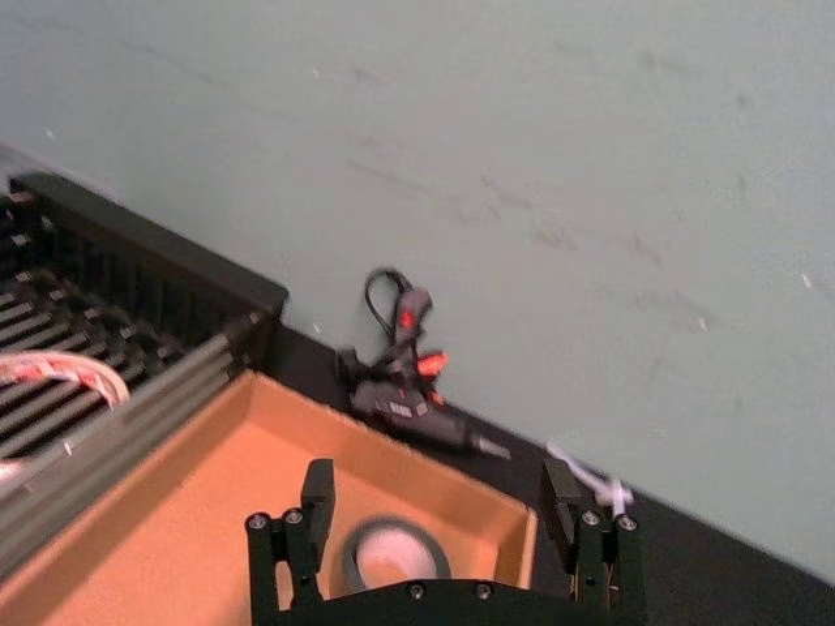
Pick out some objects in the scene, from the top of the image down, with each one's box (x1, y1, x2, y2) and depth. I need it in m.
1. red white tape roll: [0, 351, 129, 483]; 0.311 m
2. orange cardboard box: [0, 373, 536, 626]; 0.261 m
3. white plastic clip: [545, 441, 634, 518]; 0.376 m
4. gray tape roll: [342, 516, 451, 593]; 0.276 m

